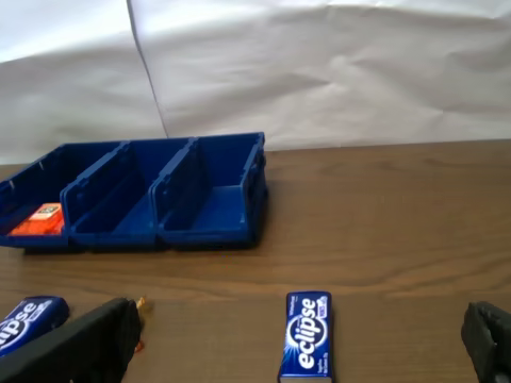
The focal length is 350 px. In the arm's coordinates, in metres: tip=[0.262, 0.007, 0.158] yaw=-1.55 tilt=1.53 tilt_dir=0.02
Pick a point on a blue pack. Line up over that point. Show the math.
Blue pack: pixel (308, 350)
Where the gripper would land: below the picture
Error right in the picture: about -0.010 m
Error up in the picture: about 0.083 m
Picture right, in the arm's axes = (cos(yaw), sin(yaw)) = (cos(-1.55), sin(-1.55)) = (0.021, -1.000)
Picture up, in the arm's axes = (-sin(yaw), cos(yaw)) = (1.000, 0.021)
Move = error right * picture right + error up * picture up = -0.010 * (0.021, -1.000) + 0.083 * (1.000, 0.021) = (0.083, 0.012) m
New position = tip + move = (0.262, 0.007) + (0.083, 0.012) = (0.345, 0.019) m
Distance to move = sqrt(0.083^2 + 0.012^2) = 0.084 m
Lined up already (within 0.02 m)? 0.084 >= 0.02, so no
